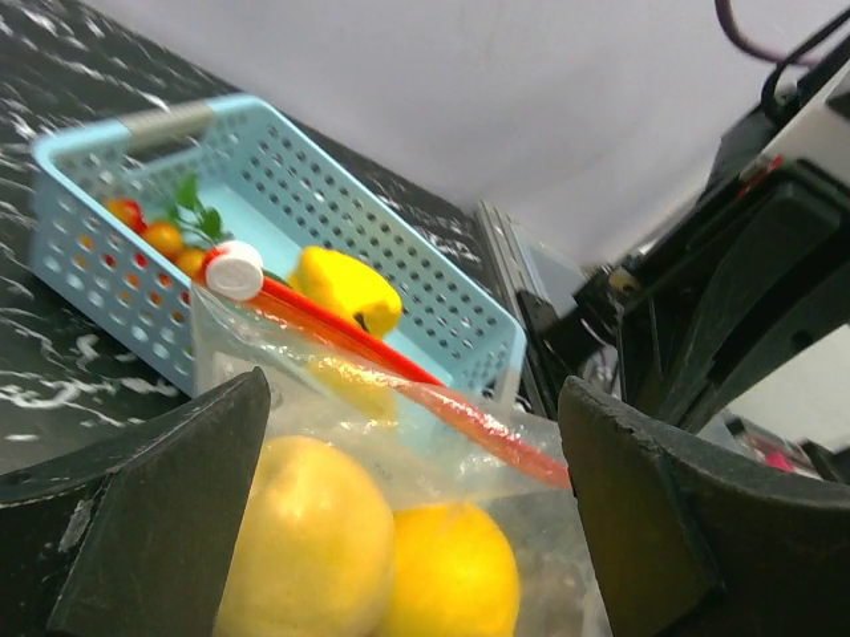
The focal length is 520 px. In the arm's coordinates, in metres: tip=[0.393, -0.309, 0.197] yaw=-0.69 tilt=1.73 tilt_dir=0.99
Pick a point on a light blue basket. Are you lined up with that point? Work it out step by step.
Light blue basket: pixel (282, 195)
Where the gripper would land if it went straight down: (302, 491)
Offset right in the image ≈ -0.042 m
Offset up in the image ≈ 0.307 m
Image right, in the arm's axes = (cos(yaw), sin(yaw)) = (cos(-0.69), sin(-0.69)) = (0.771, -0.637)
Image up, in the arm's axes = (-sin(yaw), cos(yaw)) = (0.637, 0.771)
Move = offset right × image right + offset up × image up = -0.042 × (0.771, -0.637) + 0.307 × (0.637, 0.771) = (0.163, 0.263) m
Target = tip + move = (0.393, -0.309) + (0.163, 0.263) = (0.556, -0.046) m
Length of the move = √(0.163² + 0.263²) = 0.309 m
Lined up (within 0.02 m)? 0.309 ≥ 0.02, so no
